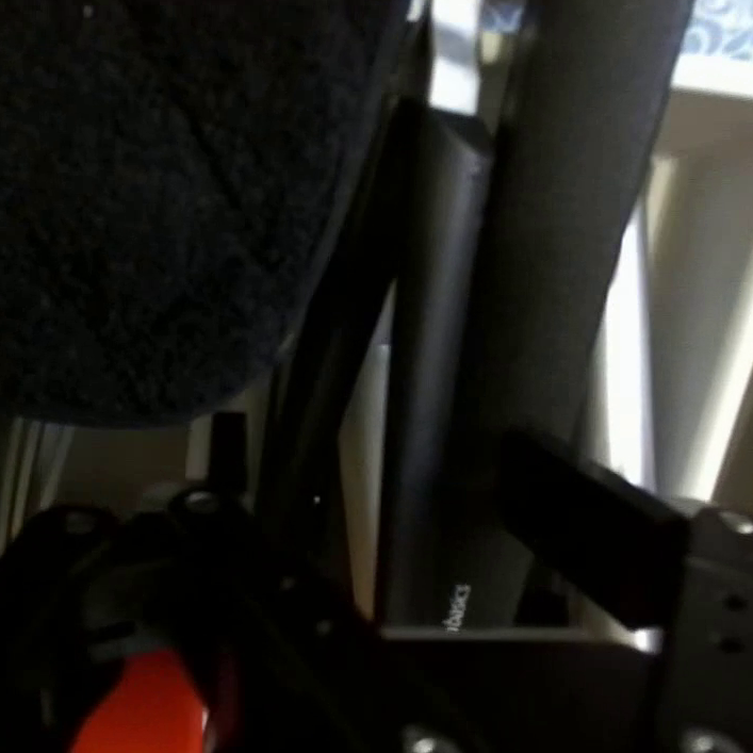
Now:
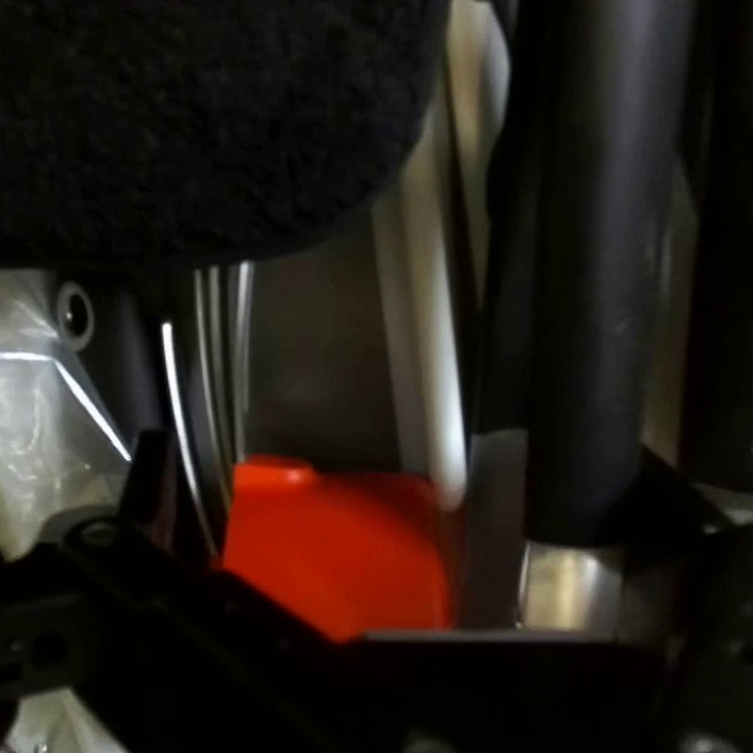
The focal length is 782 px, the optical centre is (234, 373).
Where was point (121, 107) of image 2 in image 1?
[25, 266]
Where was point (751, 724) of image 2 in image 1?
on the gripper
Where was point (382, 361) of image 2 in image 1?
hidden
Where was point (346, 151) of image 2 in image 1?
[217, 358]
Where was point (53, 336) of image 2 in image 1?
out of view
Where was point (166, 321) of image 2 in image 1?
out of view
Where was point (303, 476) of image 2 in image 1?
hidden
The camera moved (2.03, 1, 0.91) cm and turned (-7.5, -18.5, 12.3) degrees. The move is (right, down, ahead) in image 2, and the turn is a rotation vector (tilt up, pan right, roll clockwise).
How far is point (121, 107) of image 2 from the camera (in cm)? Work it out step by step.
In image 1: (25, 266)
Lens distortion: small
Corrected for the turn = (25, 266) rotated by (7.5, 18.5, -12.3) degrees = (250, 185)
Parallax in x = 250 - 121 = 129 px
Pixels from centre = 250 - 234 = 16 px
Depth = (focal length · move right - pixels from centre · move ahead) / parallax = (782 · 2.03 - 16 · 0.91) / 129 = (1587.46 - 14.56) / 129 = 1572.9 / 129 = 12.2 cm
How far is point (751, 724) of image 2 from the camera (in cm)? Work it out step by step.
In image 1: it moves with the camera, so can't triangulate
Estimated depth ≈ 7.2 cm
